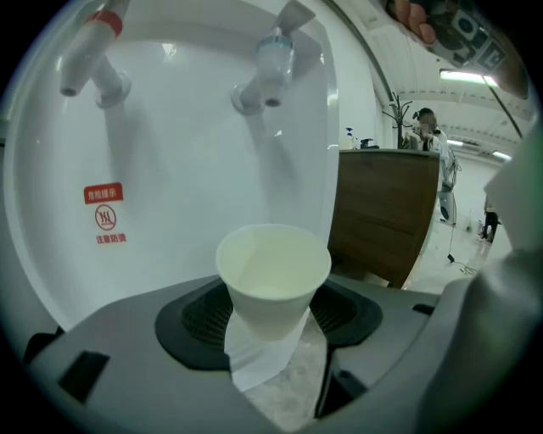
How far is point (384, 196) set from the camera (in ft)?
1.450

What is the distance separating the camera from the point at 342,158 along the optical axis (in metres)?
0.560

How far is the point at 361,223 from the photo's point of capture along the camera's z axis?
55.6 cm

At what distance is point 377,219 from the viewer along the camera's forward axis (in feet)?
1.592

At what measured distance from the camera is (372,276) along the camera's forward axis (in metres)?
0.640

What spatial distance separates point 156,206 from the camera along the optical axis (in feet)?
0.241

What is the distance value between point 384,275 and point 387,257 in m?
0.106

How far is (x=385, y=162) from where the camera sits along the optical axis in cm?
40.5

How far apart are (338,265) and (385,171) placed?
0.667 meters

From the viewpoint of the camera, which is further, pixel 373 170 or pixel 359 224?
pixel 359 224

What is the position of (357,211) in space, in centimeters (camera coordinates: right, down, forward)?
(41.9, -2.2, 56.0)

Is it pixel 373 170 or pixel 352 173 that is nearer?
pixel 373 170

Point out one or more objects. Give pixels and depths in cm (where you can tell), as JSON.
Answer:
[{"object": "water dispenser", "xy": [178, 187]}, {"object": "red-collared tap", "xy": [89, 47]}, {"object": "brown wooden counter", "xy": [387, 211], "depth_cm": 44.4}, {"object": "blue-collared tap", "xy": [274, 59]}, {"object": "white paper cup", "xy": [274, 275]}]

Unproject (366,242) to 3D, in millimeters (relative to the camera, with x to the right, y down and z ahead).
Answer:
(470, 129, 545)

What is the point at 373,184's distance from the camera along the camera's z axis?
47.1 centimetres

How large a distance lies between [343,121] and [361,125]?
1.043ft

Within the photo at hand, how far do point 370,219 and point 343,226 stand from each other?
0.151 metres

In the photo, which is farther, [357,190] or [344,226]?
[344,226]
